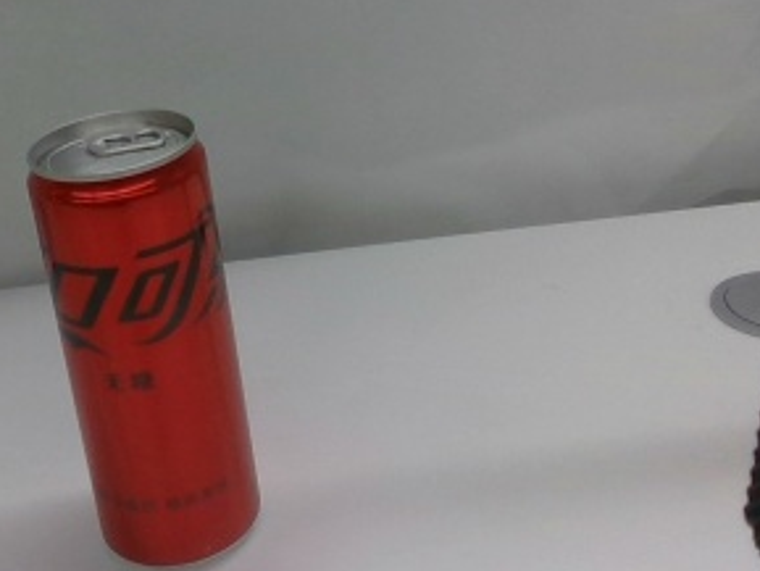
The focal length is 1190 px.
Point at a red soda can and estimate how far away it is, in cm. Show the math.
Position in the image: (145, 348)
Edges: (64, 354), (232, 322)
Size in the image = √((232 - 64)² + (354 - 322)²) = 171 px
Real size ≈ 5.4 cm
Distance from the camera = focal length · real size / size in the image = 1190 · 5.4 / 171 = 37.6 cm
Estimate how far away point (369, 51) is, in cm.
60.0
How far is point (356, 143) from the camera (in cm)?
61.7
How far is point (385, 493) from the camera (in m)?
0.418
